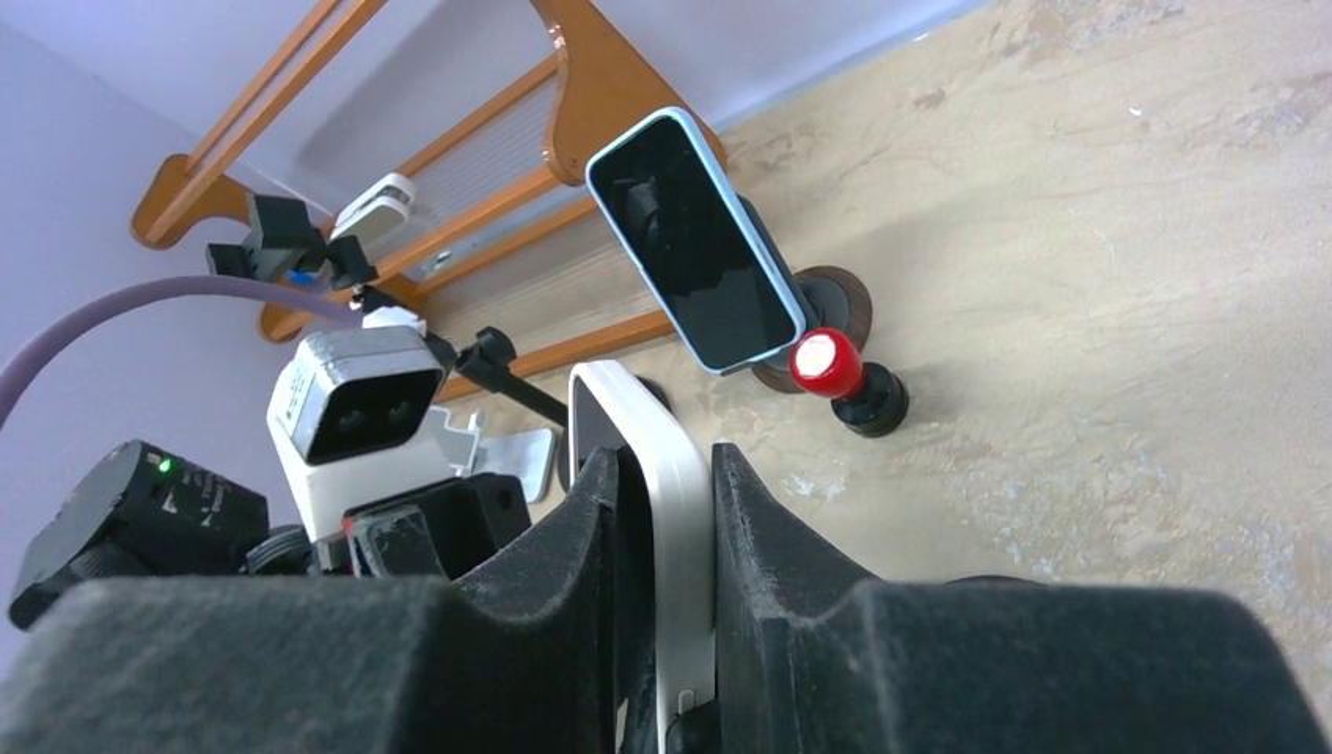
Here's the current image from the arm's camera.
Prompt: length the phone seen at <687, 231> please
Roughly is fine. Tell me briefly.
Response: Looks like 6 in.

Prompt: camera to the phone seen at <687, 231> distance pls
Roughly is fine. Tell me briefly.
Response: 15 in or so.

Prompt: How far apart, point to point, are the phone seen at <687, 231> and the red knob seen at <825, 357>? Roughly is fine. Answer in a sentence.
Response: It's about 4 in.

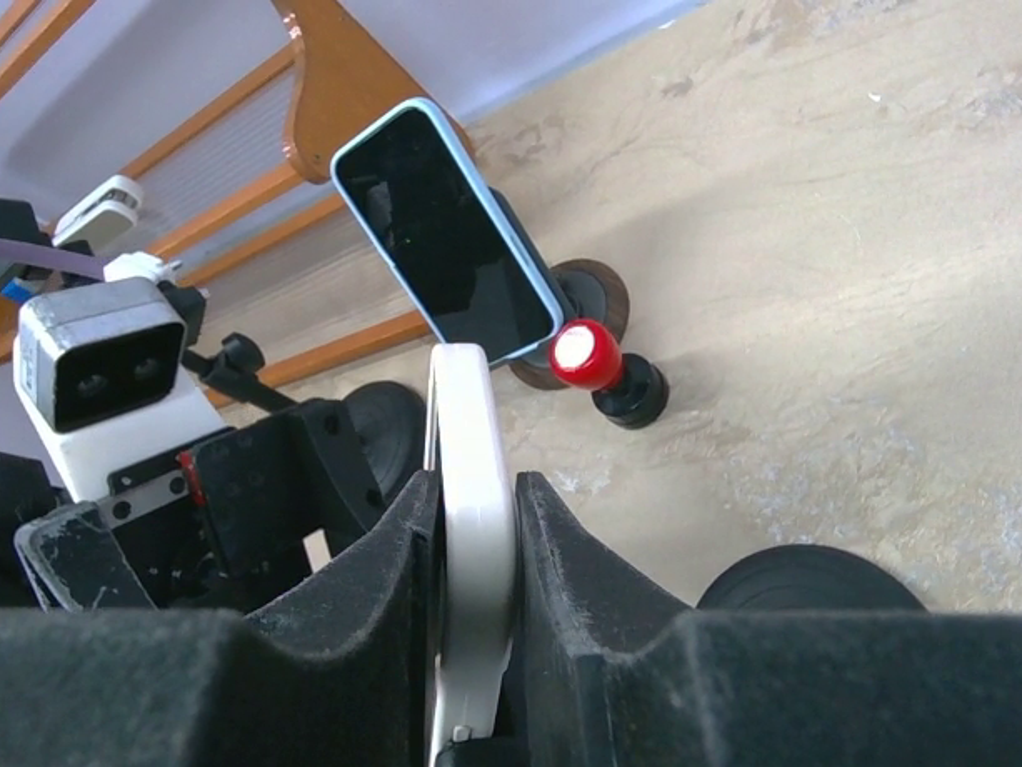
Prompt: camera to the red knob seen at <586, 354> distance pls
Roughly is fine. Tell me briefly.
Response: 15 in or so.

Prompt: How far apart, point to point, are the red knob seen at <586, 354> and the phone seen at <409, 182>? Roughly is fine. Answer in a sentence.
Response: It's about 5 in.

